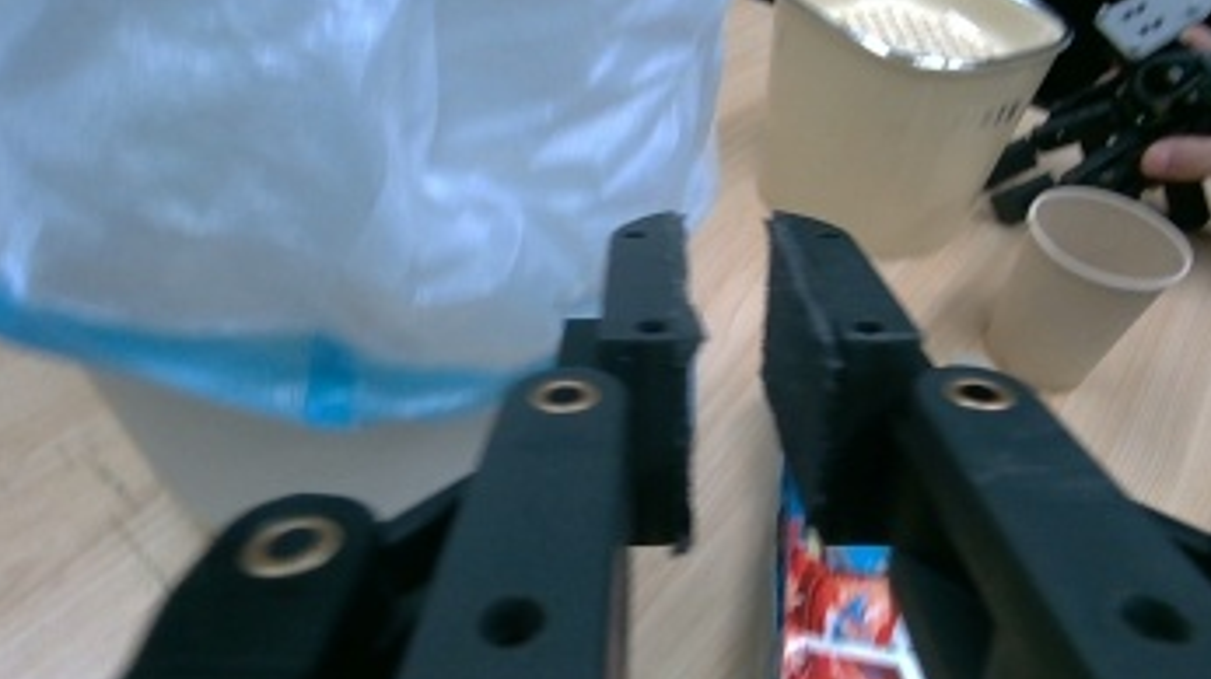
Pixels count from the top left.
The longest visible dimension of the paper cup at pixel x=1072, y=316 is 10.1 centimeters.
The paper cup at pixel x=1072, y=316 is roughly 6.3 centimeters across.
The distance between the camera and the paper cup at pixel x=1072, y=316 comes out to 35.4 centimeters.
